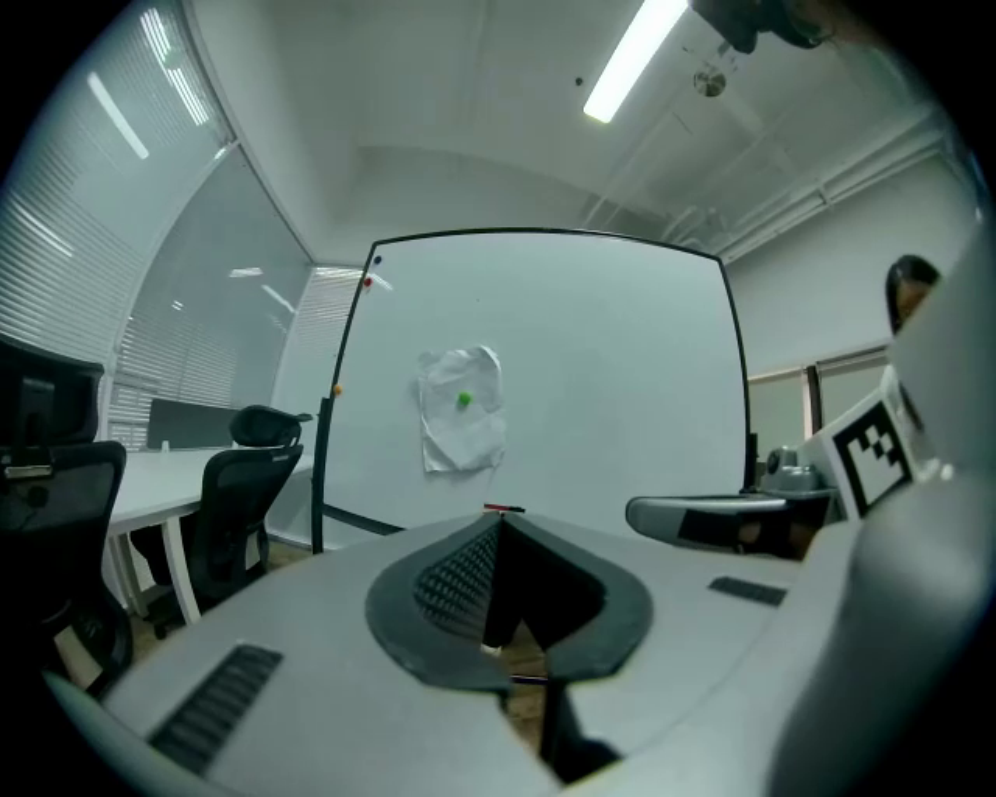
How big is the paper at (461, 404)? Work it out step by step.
Physical span ≈ 29.5 cm
Edges: (457, 349), (466, 470)
Apparent span = √((466 − 457)² + (470 − 349)²) = 121 px
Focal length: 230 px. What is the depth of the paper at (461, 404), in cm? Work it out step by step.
Distance from the camera = focal length × physical span ÷ apparent span = 230 × 29.5 ÷ 121 = 56.1 cm
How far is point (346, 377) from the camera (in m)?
0.61
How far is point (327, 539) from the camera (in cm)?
58.7
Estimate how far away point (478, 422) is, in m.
0.54
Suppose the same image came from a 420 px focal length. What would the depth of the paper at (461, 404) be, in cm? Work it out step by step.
Distance from the camera = focal length × physical span ÷ apparent span = 420 × 29.5 ÷ 121 = 102.4 cm
